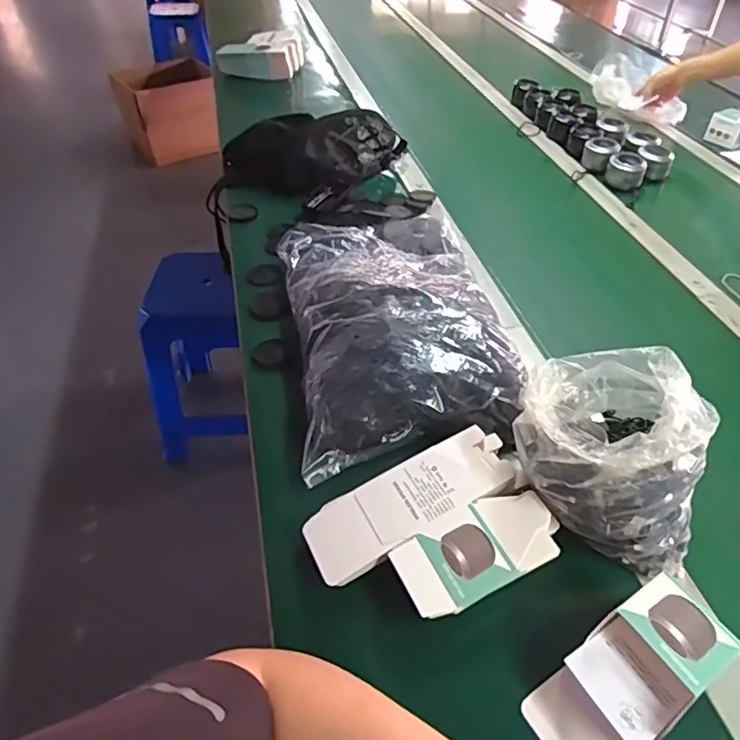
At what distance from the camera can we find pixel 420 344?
2.146 feet

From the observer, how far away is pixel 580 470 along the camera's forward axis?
47.5 centimetres

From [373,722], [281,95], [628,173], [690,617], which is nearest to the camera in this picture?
[373,722]

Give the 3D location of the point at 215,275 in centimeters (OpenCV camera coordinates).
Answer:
(-38.5, -23.8, 145.9)

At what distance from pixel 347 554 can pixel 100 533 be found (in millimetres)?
1241

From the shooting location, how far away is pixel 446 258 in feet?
2.681

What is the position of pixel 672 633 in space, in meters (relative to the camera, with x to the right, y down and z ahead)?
(0.233, 0.203, 0.415)

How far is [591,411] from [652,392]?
0.062 metres

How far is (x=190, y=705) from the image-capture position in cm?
31.2

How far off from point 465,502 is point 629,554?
16.6 cm

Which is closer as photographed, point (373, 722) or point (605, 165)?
point (373, 722)

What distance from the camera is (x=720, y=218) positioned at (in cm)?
146.4

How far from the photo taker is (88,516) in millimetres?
1517

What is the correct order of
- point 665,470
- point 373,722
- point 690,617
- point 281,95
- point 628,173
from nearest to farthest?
point 373,722 → point 690,617 → point 665,470 → point 628,173 → point 281,95

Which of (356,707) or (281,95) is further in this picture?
(281,95)

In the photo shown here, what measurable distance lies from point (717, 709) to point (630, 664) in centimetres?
9.5

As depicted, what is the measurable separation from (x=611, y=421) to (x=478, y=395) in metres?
0.145

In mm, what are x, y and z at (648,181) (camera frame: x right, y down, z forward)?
(599, -405, 1161)

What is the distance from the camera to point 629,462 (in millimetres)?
460

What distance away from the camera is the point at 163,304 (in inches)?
55.02

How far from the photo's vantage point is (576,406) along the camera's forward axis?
55.7cm

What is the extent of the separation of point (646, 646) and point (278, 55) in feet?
5.233

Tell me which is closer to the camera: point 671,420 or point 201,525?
point 671,420
